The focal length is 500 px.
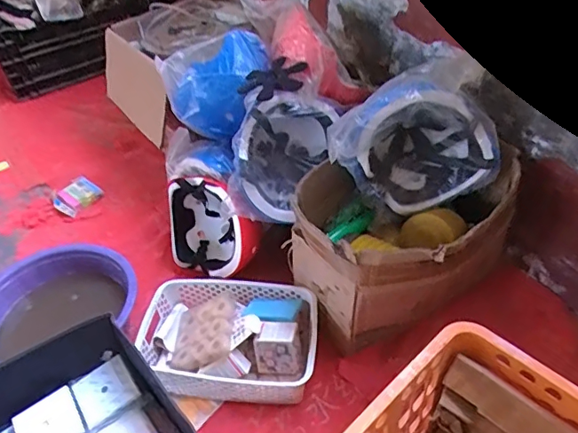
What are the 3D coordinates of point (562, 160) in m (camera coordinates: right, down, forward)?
(0.438, -0.090, 0.806)

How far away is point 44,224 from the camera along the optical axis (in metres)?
1.242

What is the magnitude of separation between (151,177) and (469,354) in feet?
3.205

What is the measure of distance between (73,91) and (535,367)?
161.7 centimetres

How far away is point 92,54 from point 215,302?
4.137 feet

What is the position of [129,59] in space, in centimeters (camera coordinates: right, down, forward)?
(-41.9, -41.3, 131.8)

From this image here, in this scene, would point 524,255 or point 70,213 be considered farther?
point 70,213

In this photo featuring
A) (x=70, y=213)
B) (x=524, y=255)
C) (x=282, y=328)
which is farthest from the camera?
(x=70, y=213)

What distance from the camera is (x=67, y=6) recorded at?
156.0 centimetres

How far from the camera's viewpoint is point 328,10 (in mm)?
1092

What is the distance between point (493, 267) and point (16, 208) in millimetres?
1161

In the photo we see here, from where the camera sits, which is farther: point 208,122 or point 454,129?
point 208,122

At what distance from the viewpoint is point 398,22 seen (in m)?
0.958

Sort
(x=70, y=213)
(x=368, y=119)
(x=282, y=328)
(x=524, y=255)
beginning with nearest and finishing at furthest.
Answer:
(x=368, y=119), (x=282, y=328), (x=524, y=255), (x=70, y=213)

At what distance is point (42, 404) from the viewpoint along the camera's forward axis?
0.781m

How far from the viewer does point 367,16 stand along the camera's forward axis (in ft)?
3.359

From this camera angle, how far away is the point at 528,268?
97.9cm

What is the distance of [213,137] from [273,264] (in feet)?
1.096

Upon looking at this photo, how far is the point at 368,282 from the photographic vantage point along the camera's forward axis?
0.734 meters

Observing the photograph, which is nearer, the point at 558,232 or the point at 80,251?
the point at 558,232

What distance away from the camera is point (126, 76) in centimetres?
136.4

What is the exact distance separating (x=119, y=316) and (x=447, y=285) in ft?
1.796

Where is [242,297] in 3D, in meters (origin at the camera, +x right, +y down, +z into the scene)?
(-0.085, 0.150, 0.928)
